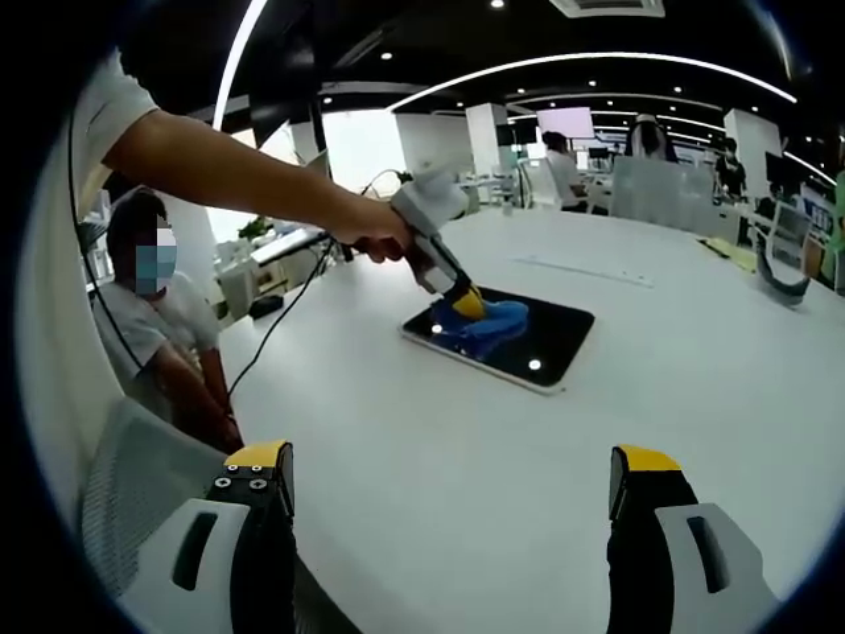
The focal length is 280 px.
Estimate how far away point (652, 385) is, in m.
0.213
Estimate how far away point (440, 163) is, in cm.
26.5
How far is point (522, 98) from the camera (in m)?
4.139
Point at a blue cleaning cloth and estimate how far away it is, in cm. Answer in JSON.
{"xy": [473, 337], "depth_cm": 33.4}
